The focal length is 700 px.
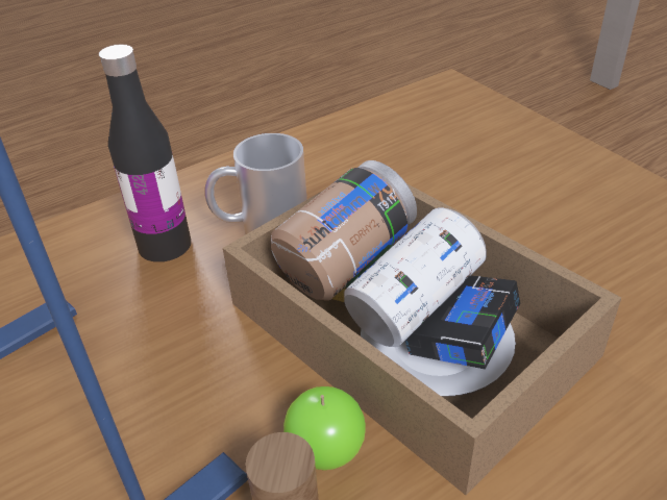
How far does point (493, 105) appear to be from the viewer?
1002 mm

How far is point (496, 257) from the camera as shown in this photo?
66.6cm

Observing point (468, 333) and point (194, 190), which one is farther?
point (194, 190)

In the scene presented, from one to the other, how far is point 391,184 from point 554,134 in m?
0.38

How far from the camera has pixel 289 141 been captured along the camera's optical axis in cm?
75.4

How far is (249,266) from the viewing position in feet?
2.10

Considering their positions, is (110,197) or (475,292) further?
(110,197)

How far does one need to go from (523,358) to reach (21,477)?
44.3 centimetres

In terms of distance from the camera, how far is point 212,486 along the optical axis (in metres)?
0.54

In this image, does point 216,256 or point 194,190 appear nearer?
point 216,256

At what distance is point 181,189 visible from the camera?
87.1cm

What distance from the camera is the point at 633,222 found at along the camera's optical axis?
787 millimetres

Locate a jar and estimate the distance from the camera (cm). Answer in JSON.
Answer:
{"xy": [343, 229], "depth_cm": 62.6}

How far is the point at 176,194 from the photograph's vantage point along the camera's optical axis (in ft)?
2.40

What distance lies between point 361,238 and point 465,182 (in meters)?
0.27

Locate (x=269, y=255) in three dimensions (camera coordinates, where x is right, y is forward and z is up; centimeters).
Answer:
(-6.4, 69.7, -0.6)

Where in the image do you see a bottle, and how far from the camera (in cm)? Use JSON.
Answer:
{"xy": [144, 163], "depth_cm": 68.3}

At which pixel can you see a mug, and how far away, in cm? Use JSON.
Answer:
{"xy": [262, 184], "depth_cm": 71.4}

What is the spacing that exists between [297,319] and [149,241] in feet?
0.73

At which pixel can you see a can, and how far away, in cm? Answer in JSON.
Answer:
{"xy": [415, 276], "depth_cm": 57.8}

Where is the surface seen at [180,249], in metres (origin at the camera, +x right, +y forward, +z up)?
(-0.169, 0.767, 0.001)
